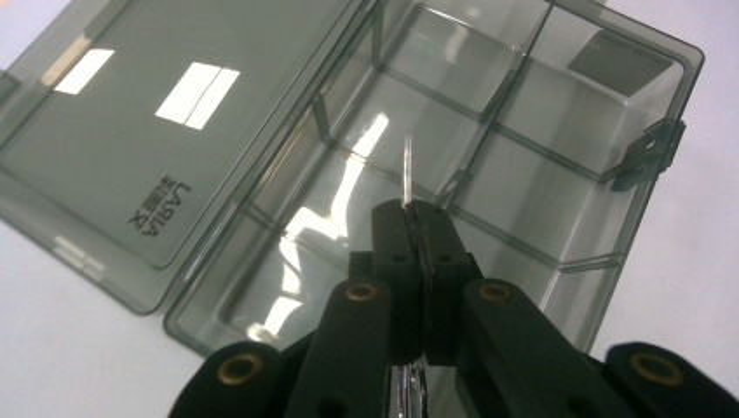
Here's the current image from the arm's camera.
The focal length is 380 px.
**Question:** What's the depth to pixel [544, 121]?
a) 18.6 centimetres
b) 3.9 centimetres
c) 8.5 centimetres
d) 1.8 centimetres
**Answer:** a

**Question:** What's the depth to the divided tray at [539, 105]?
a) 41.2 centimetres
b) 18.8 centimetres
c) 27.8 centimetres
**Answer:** b

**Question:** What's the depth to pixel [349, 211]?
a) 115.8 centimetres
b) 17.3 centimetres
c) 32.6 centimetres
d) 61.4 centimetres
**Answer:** b

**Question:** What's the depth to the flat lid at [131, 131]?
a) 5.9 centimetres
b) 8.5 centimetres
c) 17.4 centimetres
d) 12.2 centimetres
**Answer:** c

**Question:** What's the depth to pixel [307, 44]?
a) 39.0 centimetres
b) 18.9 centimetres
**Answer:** b

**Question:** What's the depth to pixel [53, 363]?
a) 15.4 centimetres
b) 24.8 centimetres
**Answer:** a

